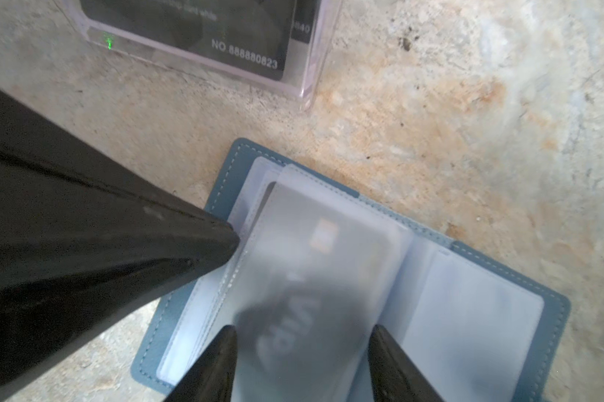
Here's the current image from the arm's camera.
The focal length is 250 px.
The side of the gripper that the open card holder at (555, 304) is on is the right.
The depth of the frosted sleeve at (290, 178) is 0.10 m.
To center the dark credit card at (294, 304) on the tool axis, the gripper moves 0.00 m to the left and 0.01 m up.
Getting the TCP in line with the frosted sleeve at (290, 178) takes 0.00 m to the left and 0.05 m up.
The depth at the dark credit card at (294, 304) is 0.10 m.
